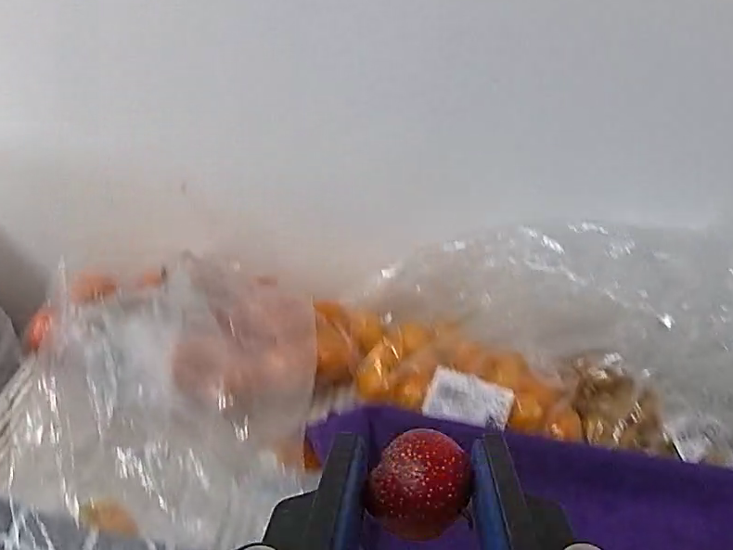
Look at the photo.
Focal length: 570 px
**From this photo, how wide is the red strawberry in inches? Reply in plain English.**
0.9 inches wide.

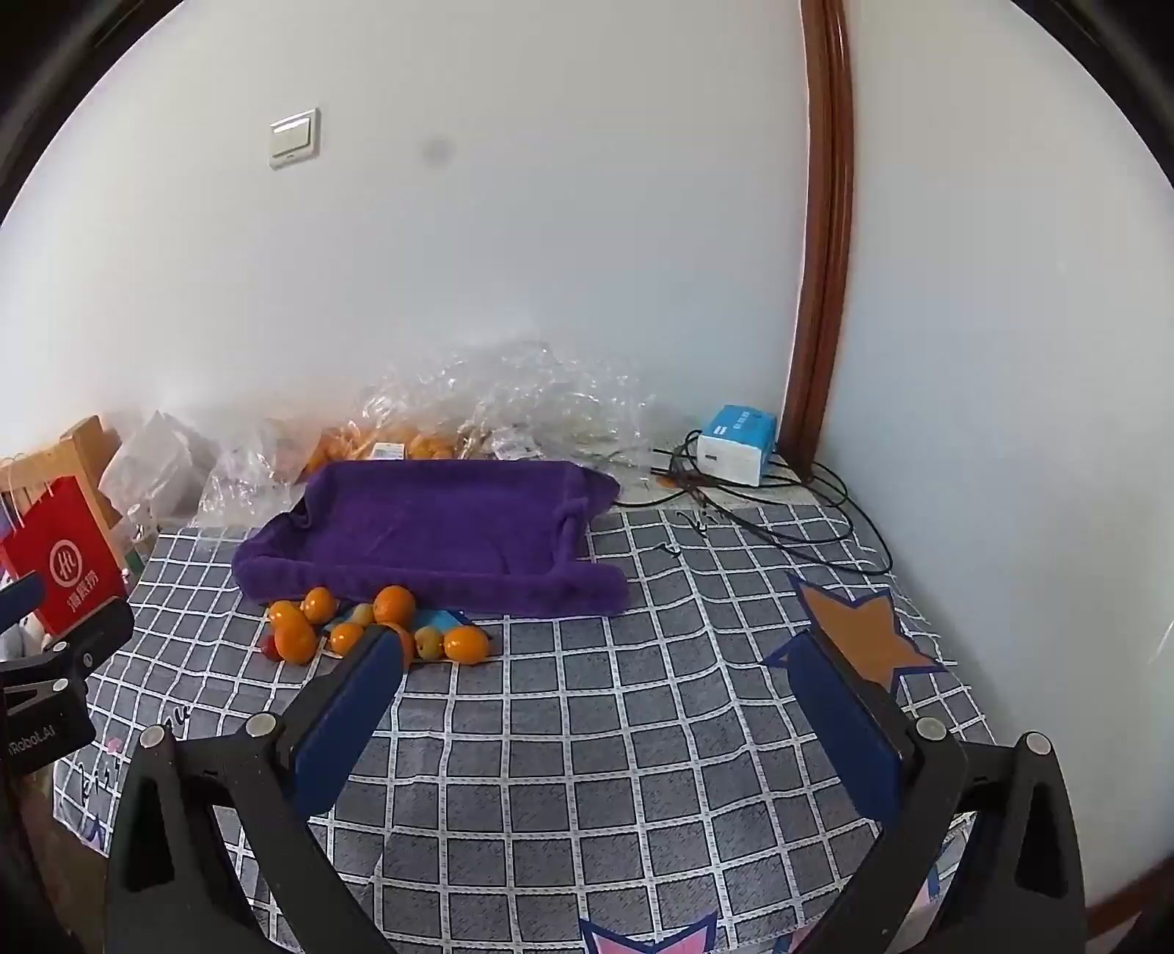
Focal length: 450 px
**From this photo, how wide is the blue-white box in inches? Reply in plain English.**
3.7 inches wide.

